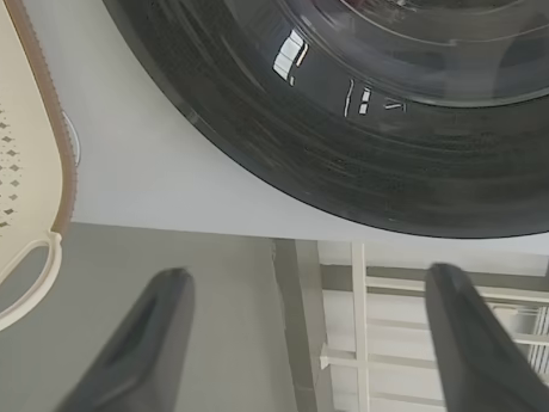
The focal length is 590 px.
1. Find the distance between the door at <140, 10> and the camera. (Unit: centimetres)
41.0 cm
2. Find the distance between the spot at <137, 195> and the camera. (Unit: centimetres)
58.1 cm
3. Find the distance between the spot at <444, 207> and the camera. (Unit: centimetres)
43.7 cm
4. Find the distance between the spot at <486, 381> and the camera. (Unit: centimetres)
7.6 cm
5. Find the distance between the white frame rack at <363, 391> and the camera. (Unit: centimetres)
210.8 cm
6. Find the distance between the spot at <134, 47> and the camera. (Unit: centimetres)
42.7 cm
